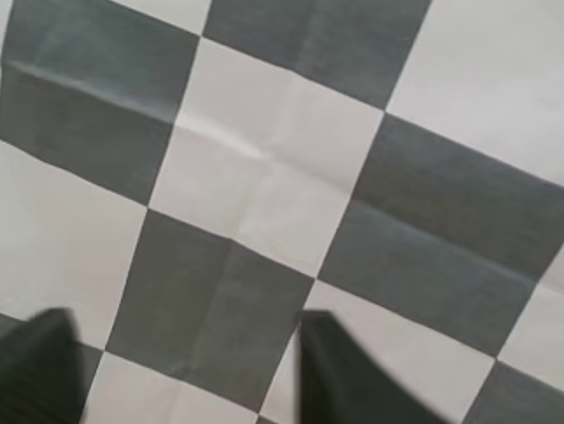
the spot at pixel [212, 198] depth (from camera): 56.9 centimeters.
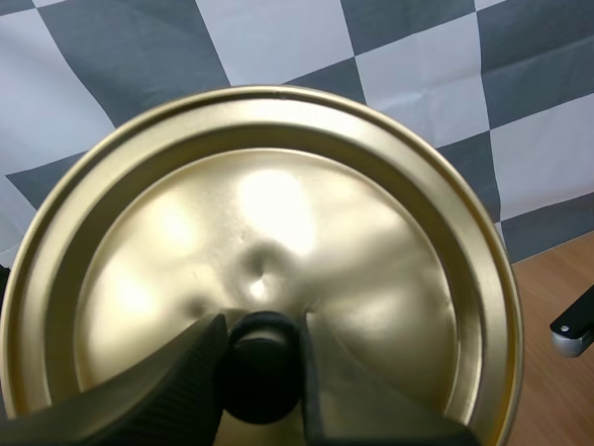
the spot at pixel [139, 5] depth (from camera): 43.1 centimeters.
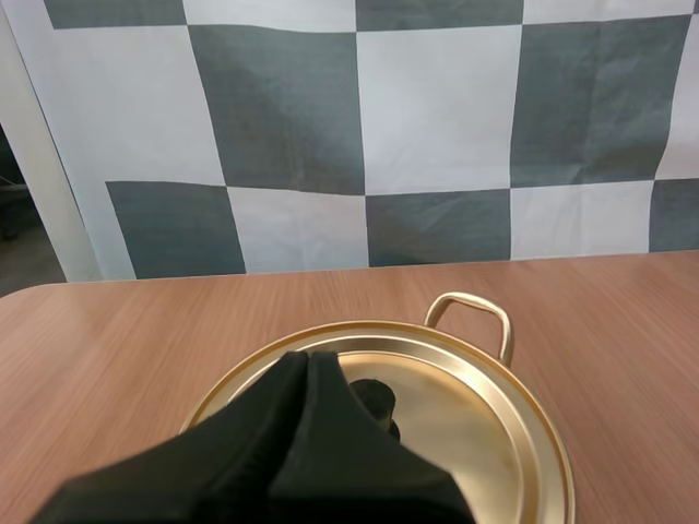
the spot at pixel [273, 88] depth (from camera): 41.4 centimeters.
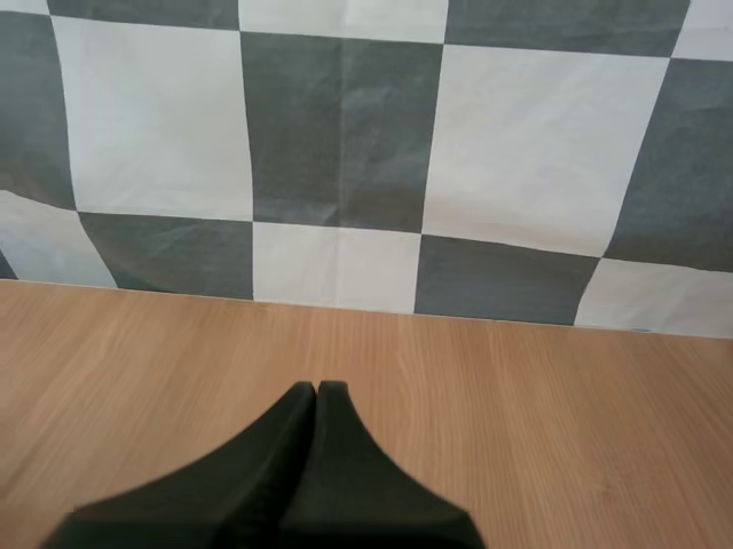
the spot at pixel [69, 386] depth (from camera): 33.8 centimeters.
